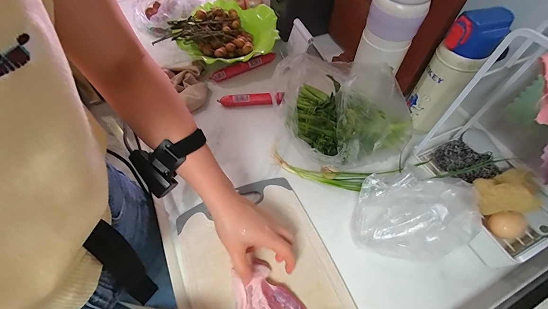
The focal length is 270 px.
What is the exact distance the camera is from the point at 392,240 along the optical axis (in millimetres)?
406

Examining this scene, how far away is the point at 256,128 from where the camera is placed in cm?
57.0

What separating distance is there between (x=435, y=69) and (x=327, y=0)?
0.36 m

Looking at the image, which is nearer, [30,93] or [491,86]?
[30,93]

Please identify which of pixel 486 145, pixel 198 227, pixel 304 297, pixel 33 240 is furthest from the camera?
pixel 486 145

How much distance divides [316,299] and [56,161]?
13.85 inches

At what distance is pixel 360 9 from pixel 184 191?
1.811ft

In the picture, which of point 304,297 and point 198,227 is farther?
point 198,227

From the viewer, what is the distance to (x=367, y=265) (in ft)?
1.34

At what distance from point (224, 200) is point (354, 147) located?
0.23 meters

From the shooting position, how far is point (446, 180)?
0.41 m

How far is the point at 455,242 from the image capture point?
1.231 ft

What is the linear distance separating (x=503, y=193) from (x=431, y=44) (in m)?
0.27

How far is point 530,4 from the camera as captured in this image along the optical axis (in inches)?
17.65

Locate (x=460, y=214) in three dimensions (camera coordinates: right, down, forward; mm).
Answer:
(268, 87, 388)

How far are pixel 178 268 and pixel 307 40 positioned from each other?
20.85 inches

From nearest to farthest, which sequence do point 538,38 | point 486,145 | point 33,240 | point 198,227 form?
point 33,240, point 538,38, point 198,227, point 486,145

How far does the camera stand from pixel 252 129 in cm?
56.9

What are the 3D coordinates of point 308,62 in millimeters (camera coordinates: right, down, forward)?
(70, -186, 545)

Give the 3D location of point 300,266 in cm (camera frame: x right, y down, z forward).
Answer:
(4.0, 16.9, 40.9)

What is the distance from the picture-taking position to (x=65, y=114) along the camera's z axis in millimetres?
199

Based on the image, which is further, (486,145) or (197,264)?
(486,145)

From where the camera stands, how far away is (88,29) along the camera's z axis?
27.3cm
